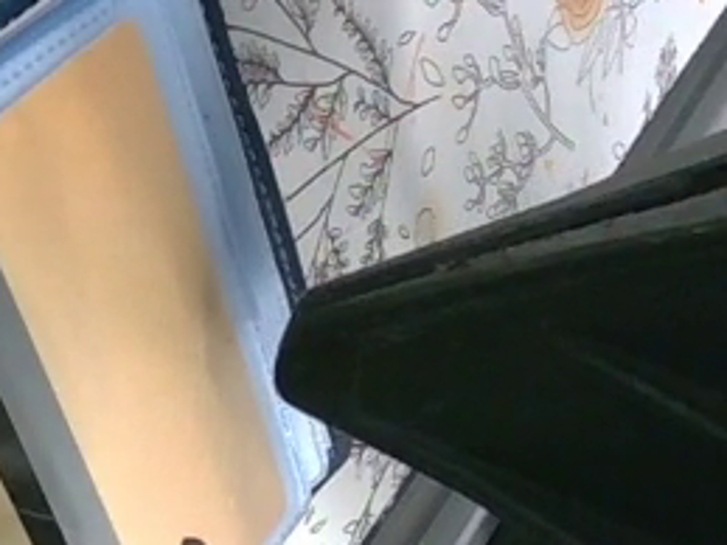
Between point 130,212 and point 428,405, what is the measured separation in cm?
4.8

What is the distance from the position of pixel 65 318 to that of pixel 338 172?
8.2 cm

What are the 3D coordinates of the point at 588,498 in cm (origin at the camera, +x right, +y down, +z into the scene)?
(2.8, 2.9, 16.3)

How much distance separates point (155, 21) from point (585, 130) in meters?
0.184

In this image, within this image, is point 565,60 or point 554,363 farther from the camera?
point 565,60

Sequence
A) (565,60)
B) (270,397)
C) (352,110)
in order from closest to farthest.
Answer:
(270,397) < (352,110) < (565,60)

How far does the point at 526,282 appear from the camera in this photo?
0.512ft

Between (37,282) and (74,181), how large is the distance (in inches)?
0.58

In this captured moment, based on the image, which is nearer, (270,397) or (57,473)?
(57,473)

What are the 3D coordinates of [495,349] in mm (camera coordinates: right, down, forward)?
(16, 10, 160)

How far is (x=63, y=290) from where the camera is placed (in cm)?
15.5

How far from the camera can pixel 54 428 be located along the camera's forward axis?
0.505ft

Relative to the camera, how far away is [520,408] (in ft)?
0.529

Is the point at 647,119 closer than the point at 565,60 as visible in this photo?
No

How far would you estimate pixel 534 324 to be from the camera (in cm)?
15.8

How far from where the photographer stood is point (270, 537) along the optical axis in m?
0.212

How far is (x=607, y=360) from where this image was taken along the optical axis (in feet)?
0.515

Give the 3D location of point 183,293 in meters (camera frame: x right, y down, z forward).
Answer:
(-0.027, 0.003, 0.179)

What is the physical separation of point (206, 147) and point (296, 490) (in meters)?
0.069

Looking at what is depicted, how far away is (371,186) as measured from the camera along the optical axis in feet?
0.784

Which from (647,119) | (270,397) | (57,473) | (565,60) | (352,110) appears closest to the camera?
(57,473)

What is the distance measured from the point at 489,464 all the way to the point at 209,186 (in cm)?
5.8

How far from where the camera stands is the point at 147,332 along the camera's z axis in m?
0.171
